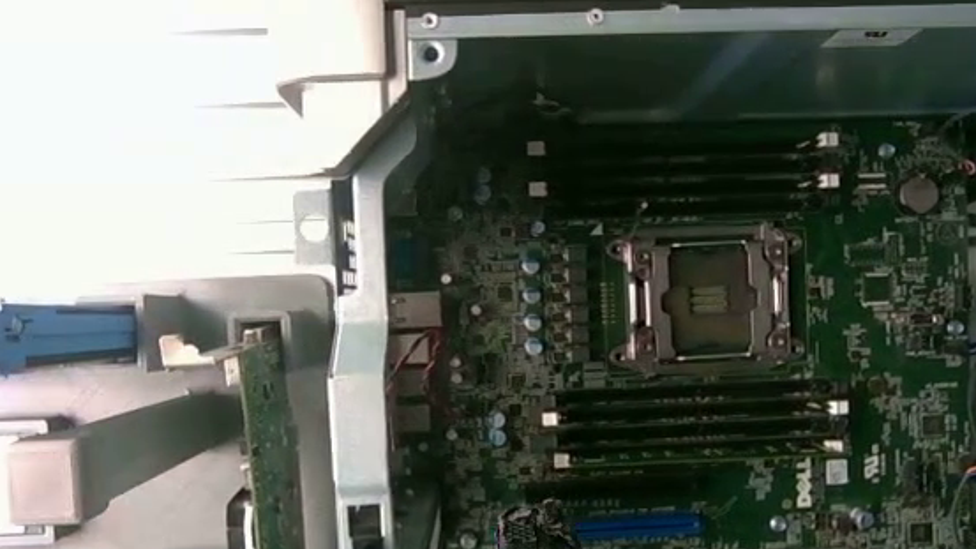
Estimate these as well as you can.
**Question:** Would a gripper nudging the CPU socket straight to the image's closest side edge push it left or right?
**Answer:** Right

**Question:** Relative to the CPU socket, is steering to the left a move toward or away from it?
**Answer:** Away from

